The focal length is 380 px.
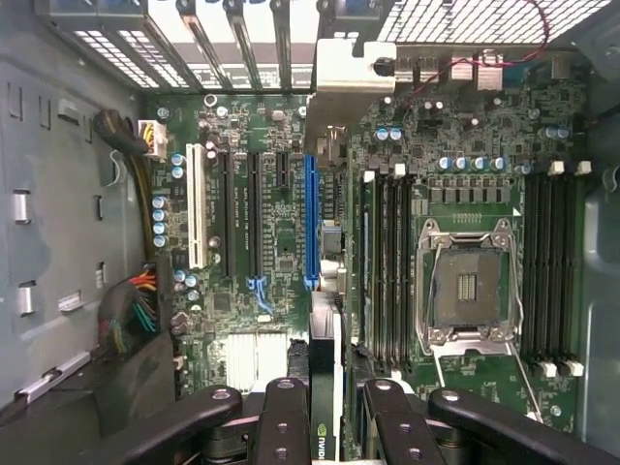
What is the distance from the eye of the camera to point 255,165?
0.893 feet

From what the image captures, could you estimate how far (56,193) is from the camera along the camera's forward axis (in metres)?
0.179

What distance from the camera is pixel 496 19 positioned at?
0.210 metres

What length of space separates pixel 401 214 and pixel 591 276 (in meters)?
0.151

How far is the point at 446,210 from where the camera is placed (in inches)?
11.10

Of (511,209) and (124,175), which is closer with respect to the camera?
(124,175)

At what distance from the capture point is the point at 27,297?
15.6 cm

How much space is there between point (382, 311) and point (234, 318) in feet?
0.358

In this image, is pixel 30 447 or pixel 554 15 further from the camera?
pixel 554 15

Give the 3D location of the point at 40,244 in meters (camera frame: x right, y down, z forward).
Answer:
(-0.119, 0.003, 0.167)

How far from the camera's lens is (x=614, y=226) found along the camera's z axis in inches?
10.39

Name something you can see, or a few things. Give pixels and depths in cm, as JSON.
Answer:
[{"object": "processor socket", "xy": [465, 291], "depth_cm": 28.5}, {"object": "gpu", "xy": [324, 339], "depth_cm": 13.0}, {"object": "green motherboard", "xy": [262, 291], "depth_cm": 26.8}]

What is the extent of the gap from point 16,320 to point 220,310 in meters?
0.141

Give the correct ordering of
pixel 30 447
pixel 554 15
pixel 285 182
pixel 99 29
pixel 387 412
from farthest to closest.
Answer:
pixel 285 182 > pixel 554 15 > pixel 99 29 > pixel 30 447 > pixel 387 412

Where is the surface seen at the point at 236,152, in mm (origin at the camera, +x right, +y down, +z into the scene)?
(-52, -61, 275)

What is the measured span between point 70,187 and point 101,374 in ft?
0.308

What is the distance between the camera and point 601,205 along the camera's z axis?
0.275 metres

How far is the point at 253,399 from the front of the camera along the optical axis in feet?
0.341
